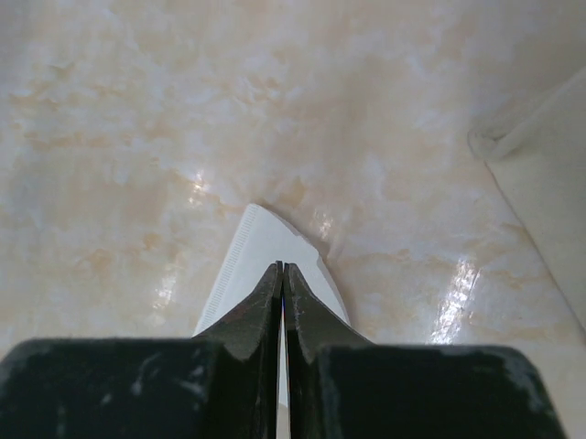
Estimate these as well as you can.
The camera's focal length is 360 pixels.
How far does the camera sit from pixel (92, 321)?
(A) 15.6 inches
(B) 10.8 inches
B
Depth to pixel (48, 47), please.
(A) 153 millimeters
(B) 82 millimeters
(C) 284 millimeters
C
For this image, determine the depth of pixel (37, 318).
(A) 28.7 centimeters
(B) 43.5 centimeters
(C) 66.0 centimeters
A
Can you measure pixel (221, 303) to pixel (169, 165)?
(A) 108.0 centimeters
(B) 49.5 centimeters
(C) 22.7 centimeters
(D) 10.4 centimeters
D
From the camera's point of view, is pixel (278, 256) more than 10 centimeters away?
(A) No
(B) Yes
B
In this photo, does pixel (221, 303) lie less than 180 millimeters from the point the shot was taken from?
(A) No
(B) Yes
A
